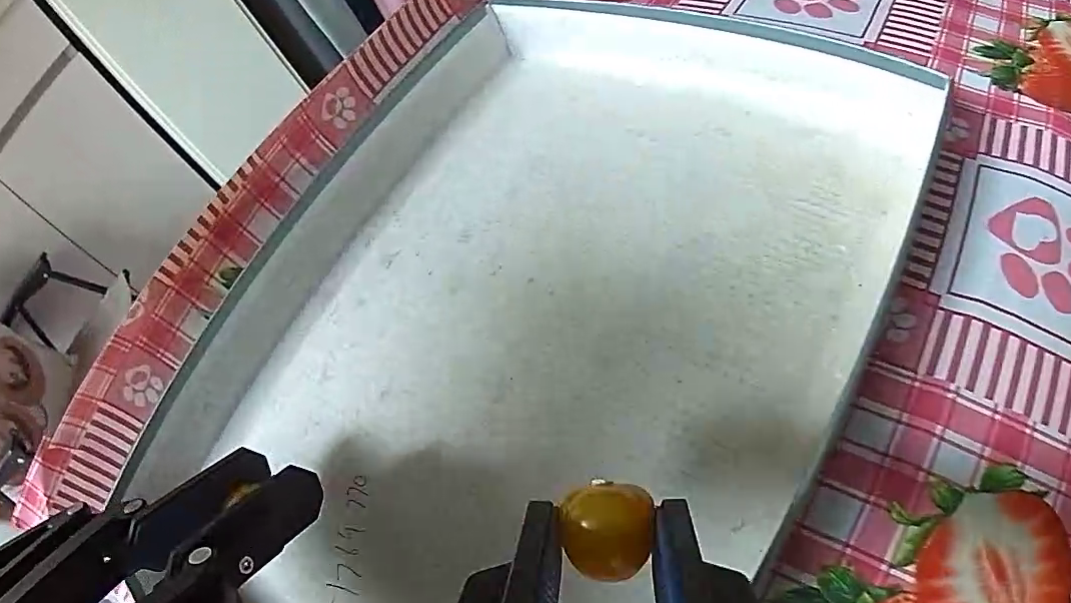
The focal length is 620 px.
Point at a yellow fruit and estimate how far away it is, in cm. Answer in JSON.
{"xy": [606, 530], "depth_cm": 11.3}
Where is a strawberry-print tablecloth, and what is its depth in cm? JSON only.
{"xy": [1059, 264], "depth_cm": 15.9}
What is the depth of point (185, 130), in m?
0.951
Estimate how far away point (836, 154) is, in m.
0.199
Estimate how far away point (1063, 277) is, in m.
0.158
